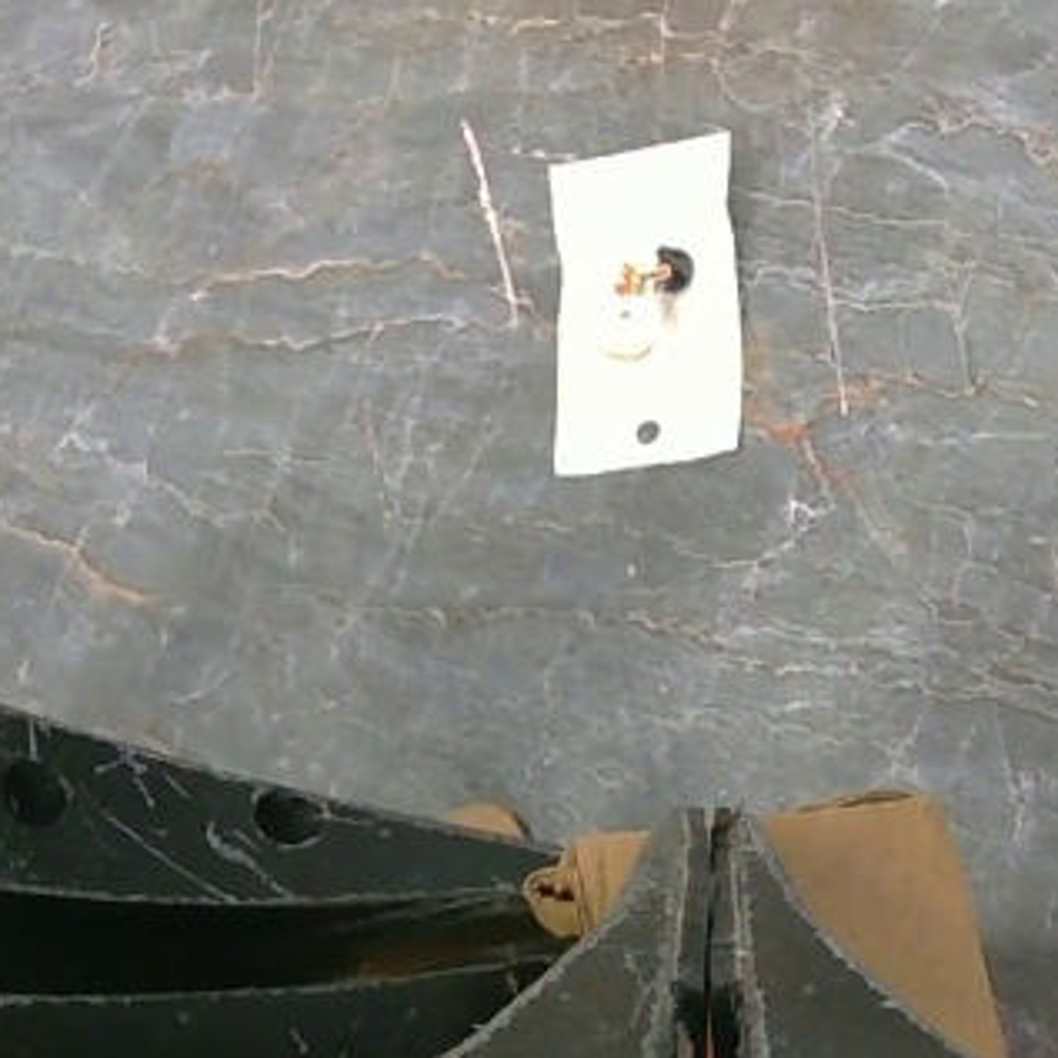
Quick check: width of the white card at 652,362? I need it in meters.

0.043 m

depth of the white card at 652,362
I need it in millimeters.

301 mm

